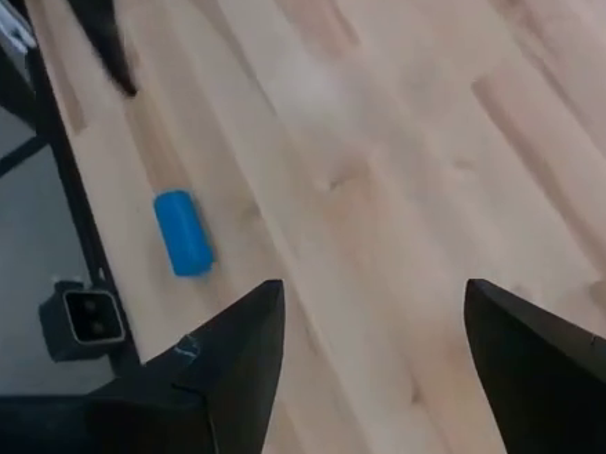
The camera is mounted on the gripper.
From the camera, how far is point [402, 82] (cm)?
approx. 32.6 centimetres

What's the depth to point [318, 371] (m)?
approx. 0.307 metres

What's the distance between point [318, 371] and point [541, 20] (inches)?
approx. 11.4 inches

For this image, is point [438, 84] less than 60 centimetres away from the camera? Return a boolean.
true

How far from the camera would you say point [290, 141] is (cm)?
approx. 35.1 centimetres

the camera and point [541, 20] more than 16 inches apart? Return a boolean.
false

